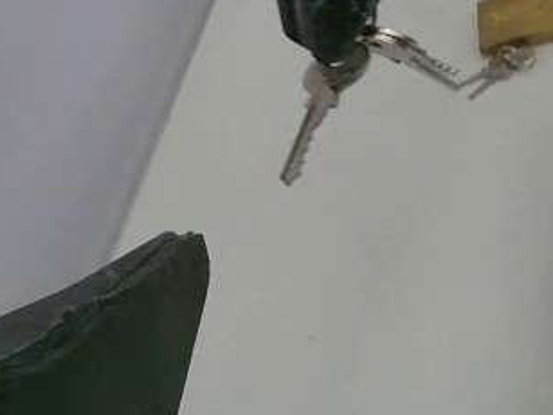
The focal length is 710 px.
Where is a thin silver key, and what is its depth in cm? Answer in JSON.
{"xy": [514, 58], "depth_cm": 56.1}
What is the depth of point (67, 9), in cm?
65.9
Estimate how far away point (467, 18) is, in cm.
60.9
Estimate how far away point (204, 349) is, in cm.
58.2
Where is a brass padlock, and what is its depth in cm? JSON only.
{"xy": [521, 15], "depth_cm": 56.2}
